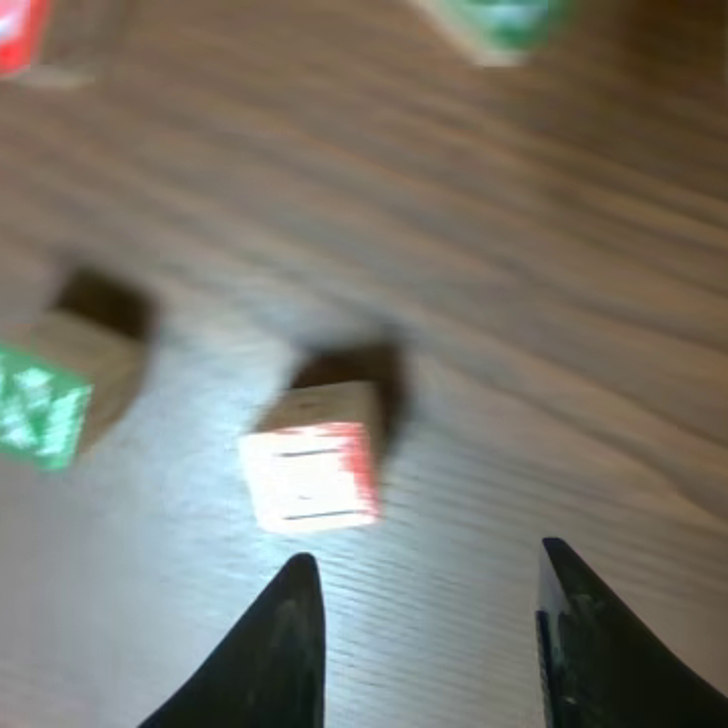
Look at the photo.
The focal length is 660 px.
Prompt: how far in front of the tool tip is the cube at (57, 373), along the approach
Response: 7.8 cm

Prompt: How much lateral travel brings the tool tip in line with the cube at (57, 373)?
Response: left by 9.1 cm

